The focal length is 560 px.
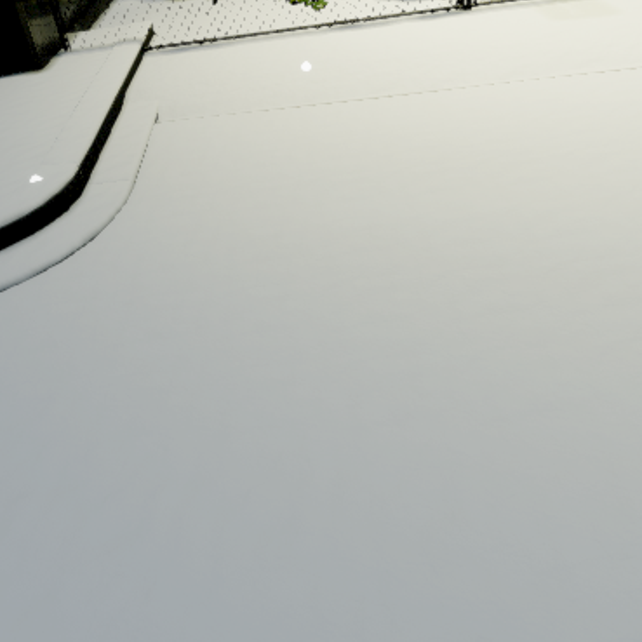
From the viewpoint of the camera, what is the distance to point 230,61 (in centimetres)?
616

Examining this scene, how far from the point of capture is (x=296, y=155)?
4.65m

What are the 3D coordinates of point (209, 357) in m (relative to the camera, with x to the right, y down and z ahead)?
(-0.63, 0.19, 3.06)

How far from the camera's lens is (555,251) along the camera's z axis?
3.63 m

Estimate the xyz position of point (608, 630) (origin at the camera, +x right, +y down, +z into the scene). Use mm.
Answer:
(931, 1013, 2188)

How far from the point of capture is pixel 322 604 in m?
2.21

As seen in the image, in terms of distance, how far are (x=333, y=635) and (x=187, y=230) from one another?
2690mm

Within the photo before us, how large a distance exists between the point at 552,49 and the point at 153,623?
20.2ft

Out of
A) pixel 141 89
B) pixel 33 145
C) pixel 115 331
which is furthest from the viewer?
pixel 141 89

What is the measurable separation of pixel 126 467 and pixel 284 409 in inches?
31.4

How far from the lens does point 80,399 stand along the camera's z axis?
9.42 ft

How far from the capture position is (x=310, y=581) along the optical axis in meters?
2.26

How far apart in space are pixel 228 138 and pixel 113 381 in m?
2.87

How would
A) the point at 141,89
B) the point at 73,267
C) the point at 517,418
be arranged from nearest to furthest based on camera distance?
the point at 517,418 < the point at 73,267 < the point at 141,89

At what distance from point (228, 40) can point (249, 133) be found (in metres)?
2.64

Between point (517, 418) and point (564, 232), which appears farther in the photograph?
point (564, 232)

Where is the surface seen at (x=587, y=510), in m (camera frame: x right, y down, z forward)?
(1.01, 0.72, 2.48)

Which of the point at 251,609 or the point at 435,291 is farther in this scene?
the point at 435,291

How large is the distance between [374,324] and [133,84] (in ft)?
14.7

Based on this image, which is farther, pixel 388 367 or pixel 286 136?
pixel 286 136

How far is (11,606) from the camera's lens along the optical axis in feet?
7.11

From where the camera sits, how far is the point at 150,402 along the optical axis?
2.84m

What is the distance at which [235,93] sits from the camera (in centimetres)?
562
